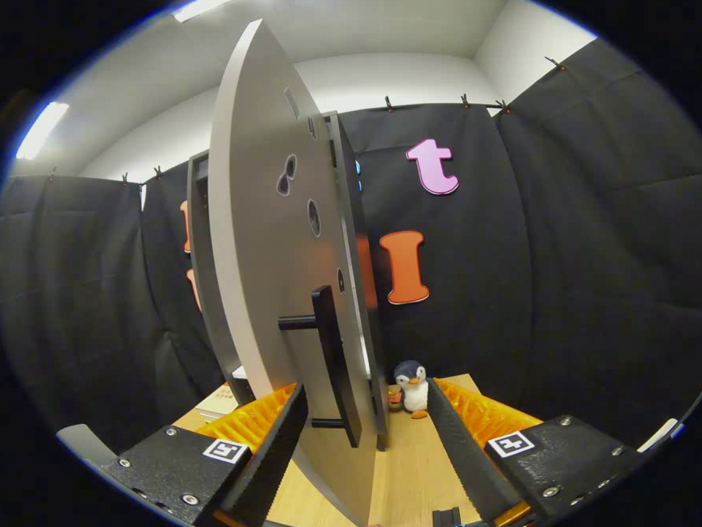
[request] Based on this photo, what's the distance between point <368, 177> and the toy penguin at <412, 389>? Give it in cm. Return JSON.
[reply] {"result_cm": 84.4}
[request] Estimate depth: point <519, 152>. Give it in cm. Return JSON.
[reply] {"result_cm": 80.3}
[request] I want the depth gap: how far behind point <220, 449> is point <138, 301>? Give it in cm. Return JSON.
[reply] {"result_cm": 89.0}
